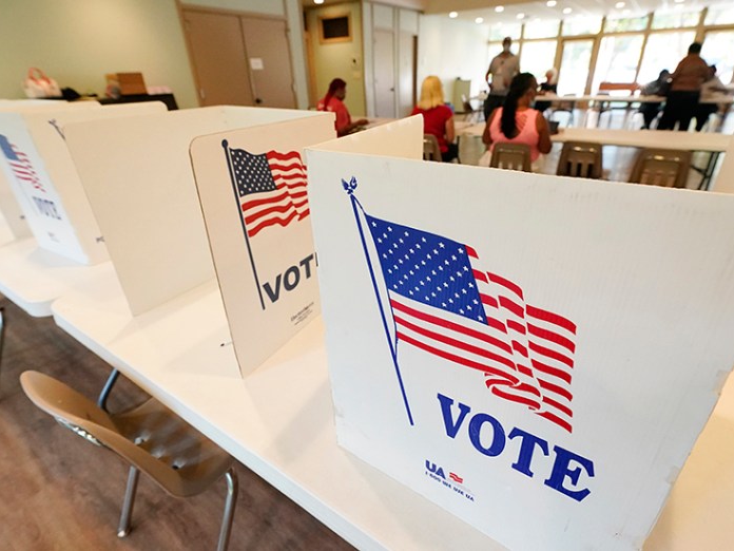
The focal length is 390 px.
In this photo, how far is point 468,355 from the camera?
1.67ft

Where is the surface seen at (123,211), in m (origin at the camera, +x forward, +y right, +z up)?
(1.07, -0.66, 0.17)

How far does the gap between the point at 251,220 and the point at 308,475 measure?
54 centimetres

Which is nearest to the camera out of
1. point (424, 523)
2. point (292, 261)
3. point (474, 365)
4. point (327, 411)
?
point (474, 365)

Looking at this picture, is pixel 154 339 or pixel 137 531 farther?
pixel 137 531

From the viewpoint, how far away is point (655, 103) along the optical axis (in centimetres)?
712

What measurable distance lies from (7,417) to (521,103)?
3495 mm

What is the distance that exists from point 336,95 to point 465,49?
934 centimetres

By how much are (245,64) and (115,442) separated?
5.73 metres

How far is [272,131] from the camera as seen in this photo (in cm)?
91

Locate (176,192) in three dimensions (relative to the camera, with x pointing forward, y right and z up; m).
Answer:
(1.21, -0.58, 0.25)

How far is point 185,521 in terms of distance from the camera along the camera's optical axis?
141 cm

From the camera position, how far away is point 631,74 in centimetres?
1094

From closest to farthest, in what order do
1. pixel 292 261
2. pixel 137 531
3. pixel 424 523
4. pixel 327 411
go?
pixel 424 523
pixel 327 411
pixel 292 261
pixel 137 531

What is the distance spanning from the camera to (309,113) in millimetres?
1079

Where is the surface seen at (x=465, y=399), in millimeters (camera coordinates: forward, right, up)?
(540, 136, -171)

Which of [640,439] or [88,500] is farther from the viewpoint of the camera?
[88,500]

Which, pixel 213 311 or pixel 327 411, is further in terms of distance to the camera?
pixel 213 311

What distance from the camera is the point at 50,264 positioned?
58.8 inches

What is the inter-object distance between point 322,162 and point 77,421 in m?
0.77

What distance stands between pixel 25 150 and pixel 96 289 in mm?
506

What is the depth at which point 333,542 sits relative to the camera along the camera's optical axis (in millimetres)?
1326

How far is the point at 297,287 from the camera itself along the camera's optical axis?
3.56ft
